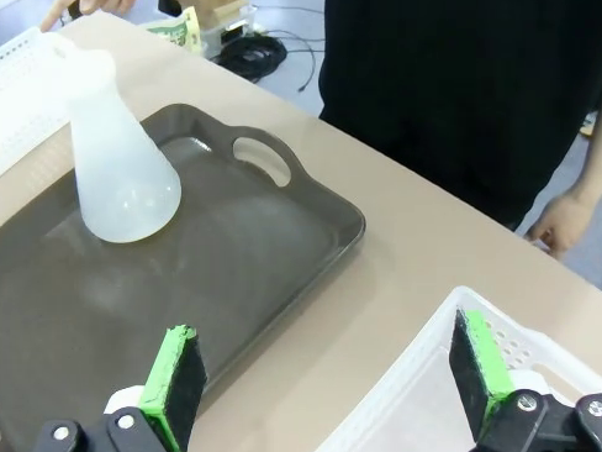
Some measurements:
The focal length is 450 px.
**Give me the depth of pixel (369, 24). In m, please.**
0.464

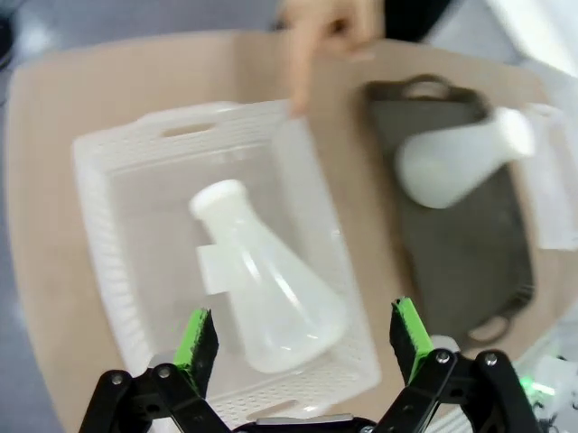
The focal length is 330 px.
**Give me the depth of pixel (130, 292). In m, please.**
0.292

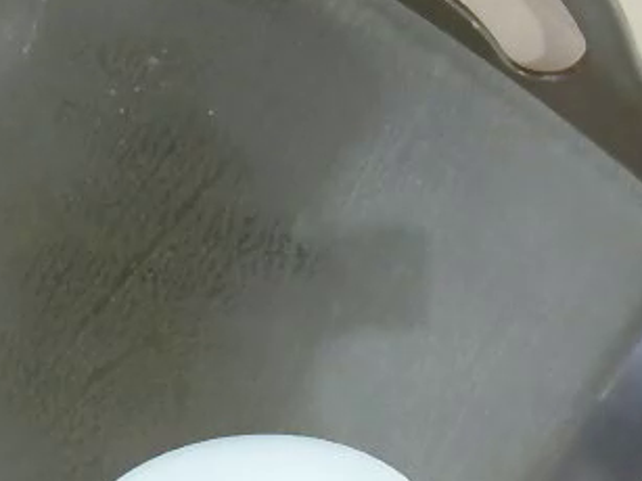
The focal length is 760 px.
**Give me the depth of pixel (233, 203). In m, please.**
0.199

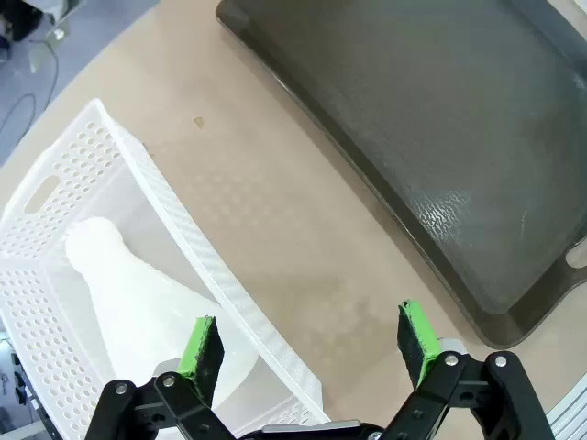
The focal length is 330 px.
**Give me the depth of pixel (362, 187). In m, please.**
0.251

